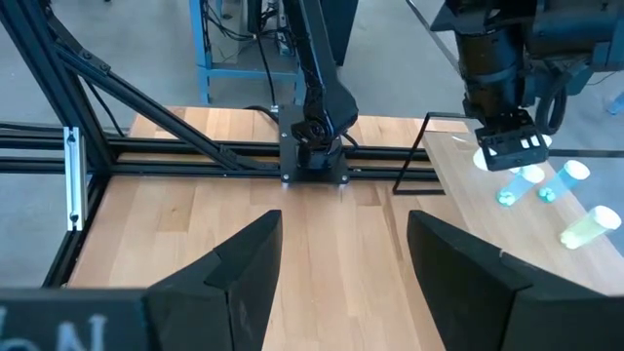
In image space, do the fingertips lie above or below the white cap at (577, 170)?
below
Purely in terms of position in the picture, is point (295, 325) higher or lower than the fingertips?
lower
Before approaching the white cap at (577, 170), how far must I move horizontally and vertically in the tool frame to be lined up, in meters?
0.334 m right and 0.081 m down
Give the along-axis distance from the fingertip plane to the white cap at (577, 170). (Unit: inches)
10.9 in
